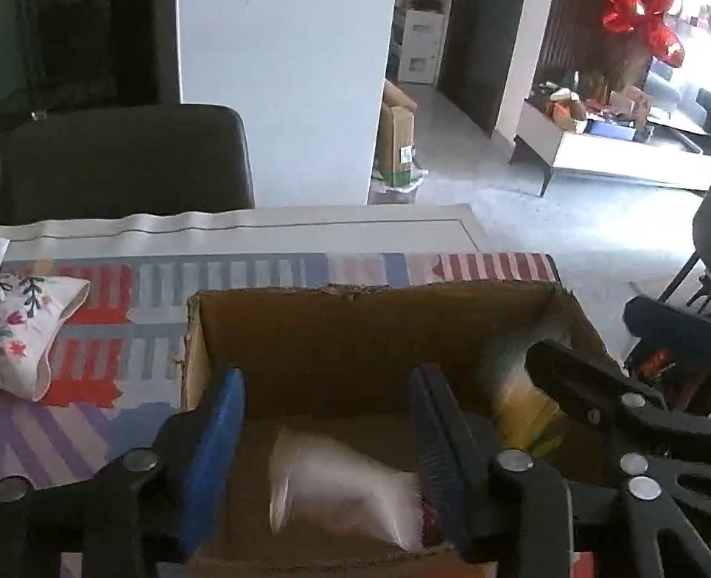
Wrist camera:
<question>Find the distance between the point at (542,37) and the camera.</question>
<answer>194.1 centimeters</answer>
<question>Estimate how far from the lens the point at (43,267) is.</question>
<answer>40.7 centimeters</answer>
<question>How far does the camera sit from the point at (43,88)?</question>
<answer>106.6 centimeters</answer>
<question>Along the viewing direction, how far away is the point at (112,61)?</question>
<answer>108.1 centimeters</answer>
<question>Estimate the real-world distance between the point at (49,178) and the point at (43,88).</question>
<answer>92.0 centimeters</answer>
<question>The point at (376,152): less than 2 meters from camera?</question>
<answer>yep</answer>
